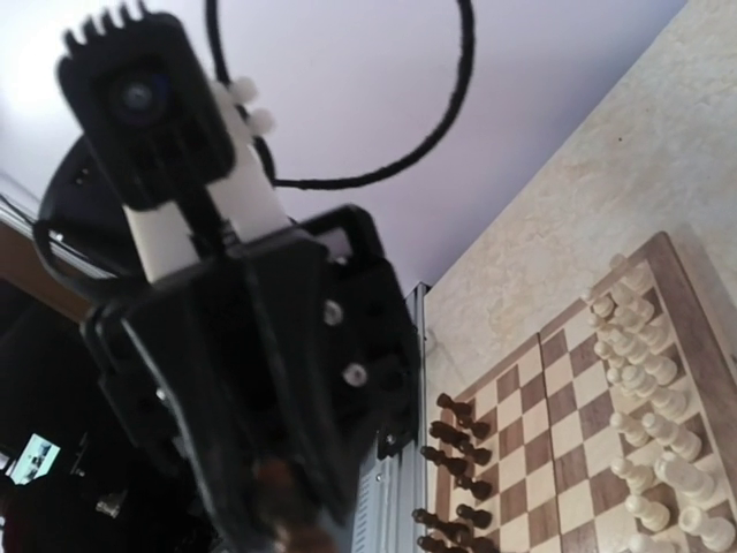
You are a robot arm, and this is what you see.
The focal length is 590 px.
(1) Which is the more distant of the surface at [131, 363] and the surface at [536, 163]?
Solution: the surface at [536, 163]
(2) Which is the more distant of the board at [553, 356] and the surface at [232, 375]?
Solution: the board at [553, 356]
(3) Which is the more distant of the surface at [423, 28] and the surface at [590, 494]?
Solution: the surface at [423, 28]
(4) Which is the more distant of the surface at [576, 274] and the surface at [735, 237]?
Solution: the surface at [576, 274]
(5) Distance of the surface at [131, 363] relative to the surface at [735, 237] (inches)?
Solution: approx. 16.4 inches
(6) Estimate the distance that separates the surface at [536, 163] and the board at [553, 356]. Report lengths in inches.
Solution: approx. 15.6 inches
